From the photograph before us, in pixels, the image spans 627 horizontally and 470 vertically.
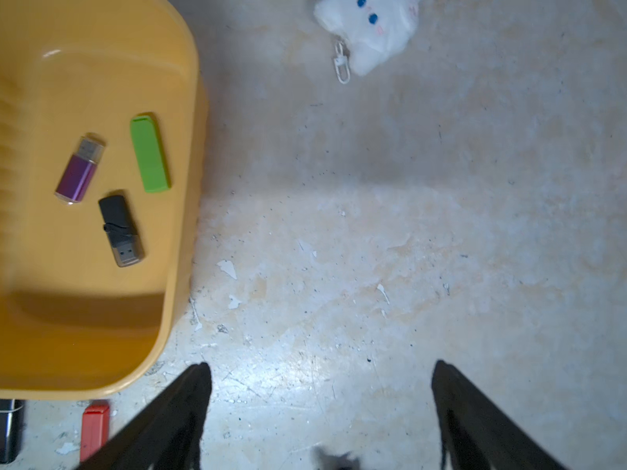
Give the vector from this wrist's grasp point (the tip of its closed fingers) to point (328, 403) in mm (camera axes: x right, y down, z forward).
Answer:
(15, 98, 154)

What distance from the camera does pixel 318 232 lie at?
0.25 m

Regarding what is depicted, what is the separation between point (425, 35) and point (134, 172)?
29.8cm

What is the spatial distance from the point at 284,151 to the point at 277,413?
22.5cm

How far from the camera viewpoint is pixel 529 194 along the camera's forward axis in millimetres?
276

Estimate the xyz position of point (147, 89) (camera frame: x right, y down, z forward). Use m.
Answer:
(-0.142, -0.117, 0.222)

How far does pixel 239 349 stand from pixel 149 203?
14.3 cm

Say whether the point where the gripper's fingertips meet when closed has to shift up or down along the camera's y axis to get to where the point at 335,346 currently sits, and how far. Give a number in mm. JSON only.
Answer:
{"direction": "down", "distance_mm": 49}

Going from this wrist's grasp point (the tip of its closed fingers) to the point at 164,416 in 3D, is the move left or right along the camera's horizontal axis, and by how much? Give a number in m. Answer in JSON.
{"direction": "left", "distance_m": 0.043}

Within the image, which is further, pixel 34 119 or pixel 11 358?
pixel 34 119

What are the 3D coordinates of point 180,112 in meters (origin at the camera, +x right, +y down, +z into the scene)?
(-0.116, -0.099, 0.226)

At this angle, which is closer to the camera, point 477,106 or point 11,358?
point 11,358

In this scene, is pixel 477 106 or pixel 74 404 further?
pixel 477 106

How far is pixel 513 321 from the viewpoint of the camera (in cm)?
27.5

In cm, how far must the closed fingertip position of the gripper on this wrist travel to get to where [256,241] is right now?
15.8

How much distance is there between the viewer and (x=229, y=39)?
233mm

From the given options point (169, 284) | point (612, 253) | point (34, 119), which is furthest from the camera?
point (612, 253)

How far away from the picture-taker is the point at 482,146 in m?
0.27

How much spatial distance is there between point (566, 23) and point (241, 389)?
480 mm

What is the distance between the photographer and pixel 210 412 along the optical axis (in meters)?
0.23

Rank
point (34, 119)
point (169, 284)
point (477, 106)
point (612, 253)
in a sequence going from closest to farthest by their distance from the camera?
point (169, 284)
point (34, 119)
point (477, 106)
point (612, 253)

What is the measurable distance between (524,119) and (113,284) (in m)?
0.42

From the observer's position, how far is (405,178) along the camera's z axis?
257mm

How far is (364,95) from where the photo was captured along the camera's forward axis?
0.822 ft

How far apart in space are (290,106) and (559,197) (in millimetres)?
292

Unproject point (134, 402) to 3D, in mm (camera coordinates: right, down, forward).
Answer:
(-155, 135, 227)

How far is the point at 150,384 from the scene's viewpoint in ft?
0.75
